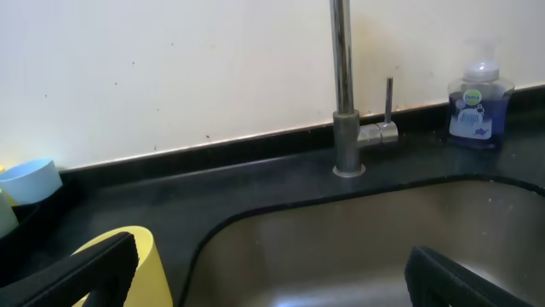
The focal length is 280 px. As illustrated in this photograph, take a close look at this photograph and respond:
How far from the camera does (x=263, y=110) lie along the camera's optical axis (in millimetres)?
477

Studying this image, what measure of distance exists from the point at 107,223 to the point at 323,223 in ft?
1.051

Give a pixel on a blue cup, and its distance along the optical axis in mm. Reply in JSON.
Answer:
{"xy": [31, 181], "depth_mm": 427}

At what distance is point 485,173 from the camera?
0.356m

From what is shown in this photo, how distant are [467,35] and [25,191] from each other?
735mm

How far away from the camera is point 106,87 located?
455mm

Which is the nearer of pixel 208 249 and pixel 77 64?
pixel 208 249

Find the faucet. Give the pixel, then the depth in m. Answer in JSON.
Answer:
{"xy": [342, 85], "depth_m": 0.378}

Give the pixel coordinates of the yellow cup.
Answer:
(152, 276)

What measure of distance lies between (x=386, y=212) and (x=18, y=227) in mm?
500

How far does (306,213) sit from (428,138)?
25.8 centimetres

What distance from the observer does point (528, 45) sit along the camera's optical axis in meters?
0.452

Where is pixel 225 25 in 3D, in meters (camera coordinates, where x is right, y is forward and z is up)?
(-0.070, 0.422, 0.199)

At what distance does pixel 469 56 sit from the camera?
0.456 metres

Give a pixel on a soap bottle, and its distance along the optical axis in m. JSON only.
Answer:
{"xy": [479, 107], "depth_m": 0.398}

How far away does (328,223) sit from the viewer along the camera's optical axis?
0.375 meters

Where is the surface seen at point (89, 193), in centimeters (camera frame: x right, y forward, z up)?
(-33.3, 50.9, -6.8)

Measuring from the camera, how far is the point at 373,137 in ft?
1.291

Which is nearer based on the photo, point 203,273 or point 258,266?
point 203,273

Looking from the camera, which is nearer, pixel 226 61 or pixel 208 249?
pixel 208 249

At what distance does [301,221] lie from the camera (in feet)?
1.229
